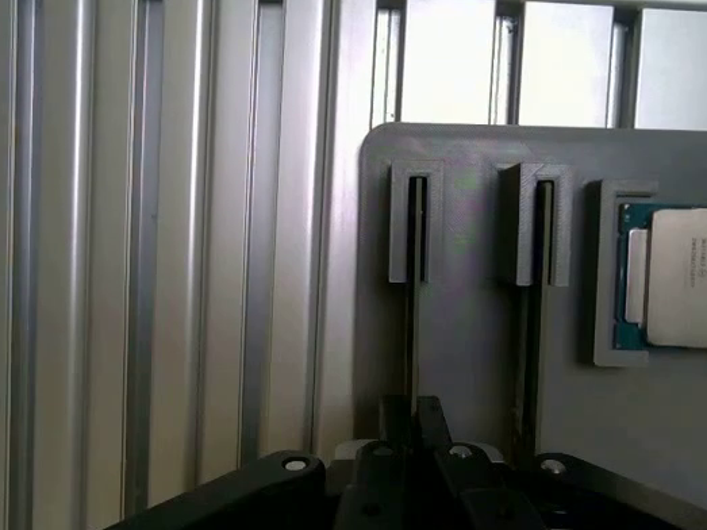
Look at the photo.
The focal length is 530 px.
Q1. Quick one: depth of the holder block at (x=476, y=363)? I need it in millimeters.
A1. 174

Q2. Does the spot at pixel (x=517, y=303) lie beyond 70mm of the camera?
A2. Yep.

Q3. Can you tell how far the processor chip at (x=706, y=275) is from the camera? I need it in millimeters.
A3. 157

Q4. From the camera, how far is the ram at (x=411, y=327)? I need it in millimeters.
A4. 168

